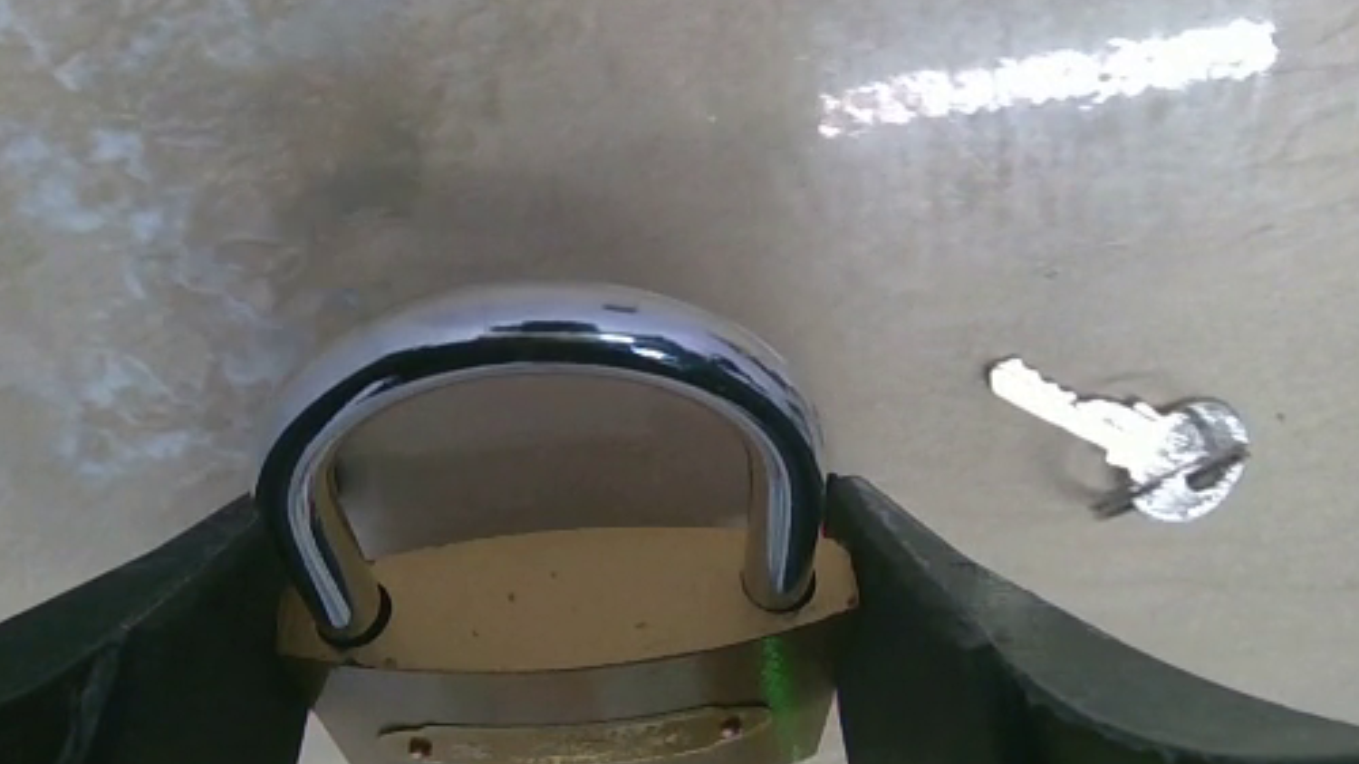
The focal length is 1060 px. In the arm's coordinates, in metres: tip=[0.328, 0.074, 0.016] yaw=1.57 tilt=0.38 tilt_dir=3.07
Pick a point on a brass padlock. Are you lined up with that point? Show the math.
Brass padlock: at (585, 664)
Going straight down, the gripper lands at: (578, 493)
Gap right in the image ≈ 0.002 m
Gap up in the image ≈ 0.006 m (as if seen from straight overhead; perspective puts the point's pixel below the landing spot)
Image right, in the arm's axes = (cos(yaw), sin(yaw)) = (cos(1.57), sin(1.57)) = (0.001, 1.000)
Image up, in the arm's axes = (-sin(yaw), cos(yaw)) = (-1.000, 0.001)
Move = gap right · image right + gap up · image up = 0.002 · (0.001, 1.000) + 0.006 · (-1.000, 0.001) = (-0.006, 0.002) m
Goal = tip + move = (0.328, 0.074) + (-0.006, 0.002) = (0.322, 0.076) m
Length of the move = √((-0.006)² + 0.002²) = 0.006 m
Lined up (within 0.02 m)? 0.006 < 0.02, so yes
